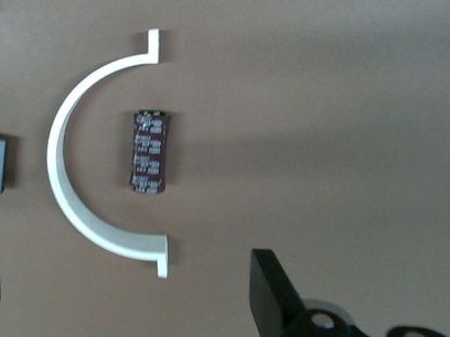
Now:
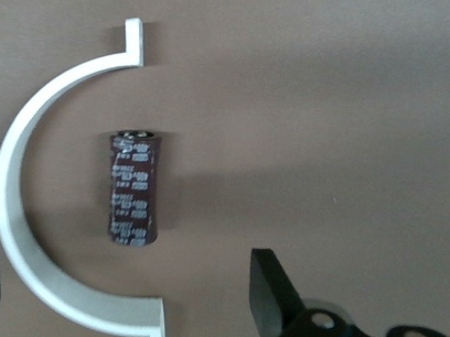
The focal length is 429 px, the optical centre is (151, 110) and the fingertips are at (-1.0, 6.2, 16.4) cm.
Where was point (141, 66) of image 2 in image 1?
[159, 63]
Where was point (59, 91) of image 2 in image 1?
[95, 82]
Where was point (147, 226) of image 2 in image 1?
[159, 180]
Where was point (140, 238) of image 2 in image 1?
[153, 188]
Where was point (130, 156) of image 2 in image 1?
[148, 129]
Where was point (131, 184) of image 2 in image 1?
[148, 149]
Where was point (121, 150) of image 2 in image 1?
[142, 124]
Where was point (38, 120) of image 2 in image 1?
[78, 102]
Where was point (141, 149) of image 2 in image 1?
[157, 124]
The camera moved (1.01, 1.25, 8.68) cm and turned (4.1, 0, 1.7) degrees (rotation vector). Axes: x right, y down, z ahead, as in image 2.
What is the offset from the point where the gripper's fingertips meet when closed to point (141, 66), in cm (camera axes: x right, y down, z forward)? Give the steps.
In image 1: (159, 63)
Lens distortion: small
Corrected for the turn = (159, 63) rotated by (-4.1, 0, -1.7) degrees = (158, 94)
Parallax in y = 94 - 66 = 28 px
Pixels from centre = 94 - 110 = -16 px
Depth = (focal length * move down - pixels from centre * move ahead) / parallax = (429 * 1.25 - (-16) * 8.68) / 28 = (536.25 - (-138.88)) / 28 = 675.13 / 28 = 24.1 cm
Right of the camera = (x - centre x) * depth / focal length = (141 - 151) * 24.1 / 429 = -0.6 cm
Down from the camera = (y - centre y) * depth / focal length = (66 - 110) * 24.1 / 429 = -2.5 cm
Offset = (right, down, depth) - fingertips = (-0.6, -2.5, 24.1) - (-1.0, 6.2, 16.4) = (0.4, -8.7, 7.7) cm
Between the fingers? no
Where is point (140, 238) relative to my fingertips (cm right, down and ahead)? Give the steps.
In image 1: (153, 188)
Lens distortion: small
Corrected for the turn = (153, 188) rotated by (-4.1, 0, -1.7) degrees = (156, 220)
Parallax in y = 220 - 238 = -18 px
Pixels from centre = 220 - 110 = 110 px
Depth = (focal length * move down - pixels from centre * move ahead) / parallax = (429 * 1.25 - 110 * 8.68) / (-18) = (536.25 - 954.8) / (-18) = -418.55 / (-18) = 23.3 cm
Right of the camera = (x - centre x) * depth / focal length = (140 - 151) * 23.3 / 429 = -0.6 cm
Down from the camera = (y - centre y) * depth / focal length = (238 - 110) * 23.3 / 429 = 7.0 cm
Offset = (right, down, depth) - fingertips = (-0.6, 7.0, 23.3) - (-1.0, 6.2, 16.4) = (0.4, 0.8, 6.9) cm
Between the fingers? no
